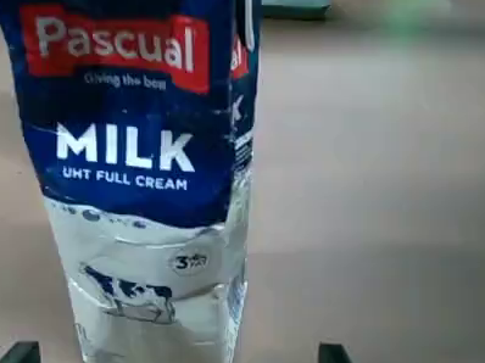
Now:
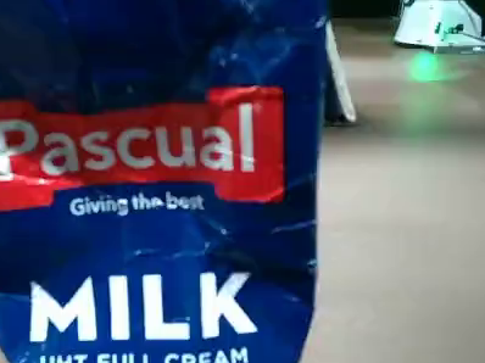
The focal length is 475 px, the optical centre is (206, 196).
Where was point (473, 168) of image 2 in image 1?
[431, 63]
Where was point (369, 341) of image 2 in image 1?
[309, 192]
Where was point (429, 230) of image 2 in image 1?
[377, 114]
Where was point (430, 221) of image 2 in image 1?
[380, 106]
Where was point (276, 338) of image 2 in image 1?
moved
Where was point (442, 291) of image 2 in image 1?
[375, 160]
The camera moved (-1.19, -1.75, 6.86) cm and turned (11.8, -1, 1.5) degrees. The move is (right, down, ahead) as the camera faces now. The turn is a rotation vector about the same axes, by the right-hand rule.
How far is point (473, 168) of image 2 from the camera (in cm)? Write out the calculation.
Same point in image 1: (431, 63)
Lens distortion: small
Without the rotation = (431, 63) rotated by (-11.8, 1, -1.5) degrees = (431, 158)
Shift in x = 431 - 473 = -42 px
Pixels from centre = 431 - 206 = 225 px
Depth = (focal length * move right - pixels from centre * move ahead) / shift = (475 * (-1.19) - 225 * 6.86) / (-42) = (-565.25 - 1543.5) / (-42) = -2108.75 / (-42) = 50.2 cm
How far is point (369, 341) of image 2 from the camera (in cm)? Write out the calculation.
Same point in image 1: (309, 192)
Lens distortion: small
Without the rotation = (309, 192) rotated by (-11.8, 1, -1.5) degrees = (321, 288)
Shift in y = 288 - 341 = -53 px
Pixels from centre = 288 - 196 = 92 px
Depth = (focal length * move down - pixels from centre * move ahead) / shift = (475 * (-1.75) - 92 * 6.86) / (-53) = (-831.25 - 631.12) / (-53) = -1462.37 / (-53) = 27.6 cm
